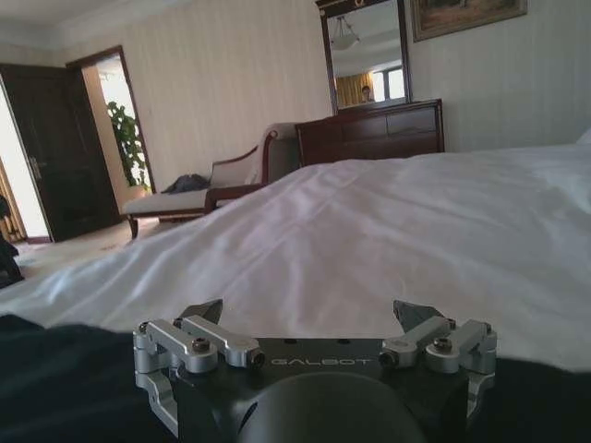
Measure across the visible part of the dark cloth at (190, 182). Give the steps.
True size ≈ 41.1 cm
Opposite edges: (170, 185), (207, 180)
Size in the image = √((207 − 170)² + (185 − 180)²) = 37 px
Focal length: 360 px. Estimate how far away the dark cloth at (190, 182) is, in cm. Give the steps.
Depth = focal length × true size ÷ size in the image = 360 × 41.1 ÷ 37 = 399.9 cm
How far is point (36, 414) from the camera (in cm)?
20.3
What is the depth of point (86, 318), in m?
0.364
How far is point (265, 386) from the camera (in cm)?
10.8
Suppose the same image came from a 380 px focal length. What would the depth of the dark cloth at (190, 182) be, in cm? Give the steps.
Depth = focal length × true size ÷ size in the image = 380 × 41.1 ÷ 37 = 422.1 cm
